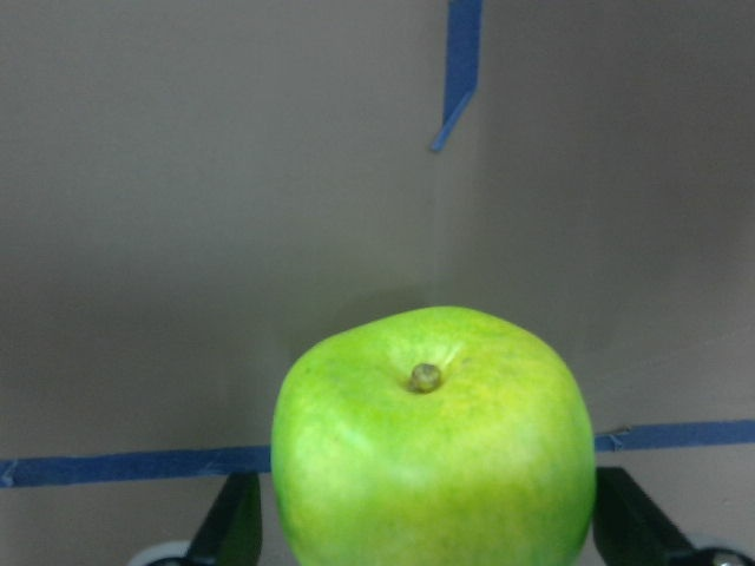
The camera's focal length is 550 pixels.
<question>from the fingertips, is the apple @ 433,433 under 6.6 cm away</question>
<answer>Yes</answer>
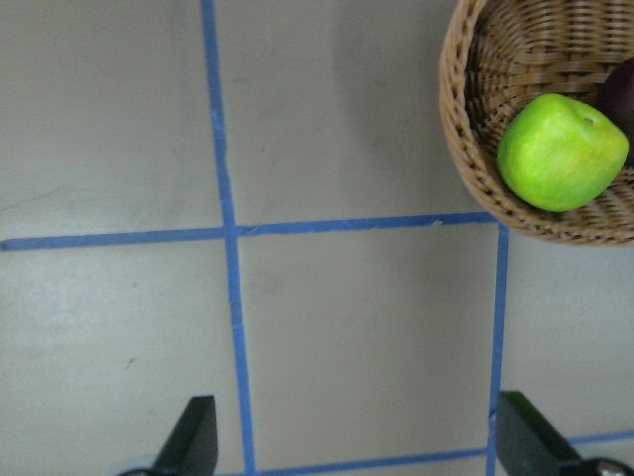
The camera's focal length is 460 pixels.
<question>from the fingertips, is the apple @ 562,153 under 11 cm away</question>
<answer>No</answer>
